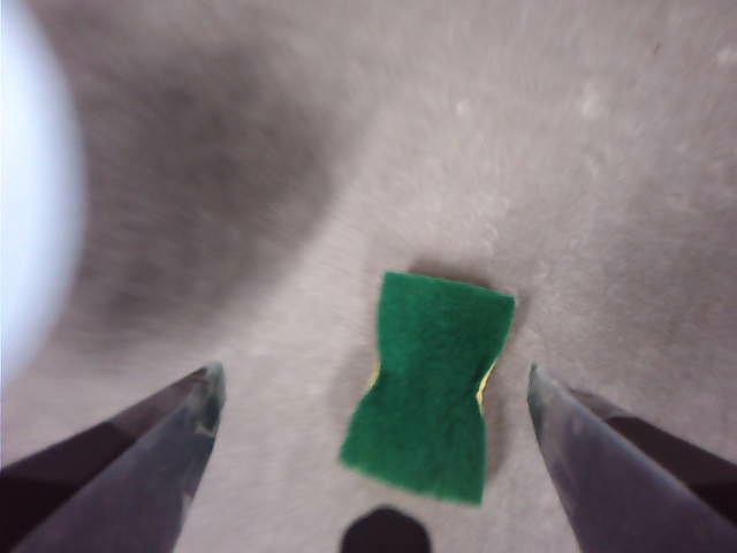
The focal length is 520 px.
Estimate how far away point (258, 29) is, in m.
0.361
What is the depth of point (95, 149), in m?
0.340
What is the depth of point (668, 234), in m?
0.291
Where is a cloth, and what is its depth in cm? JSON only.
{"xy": [432, 384], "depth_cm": 24.9}
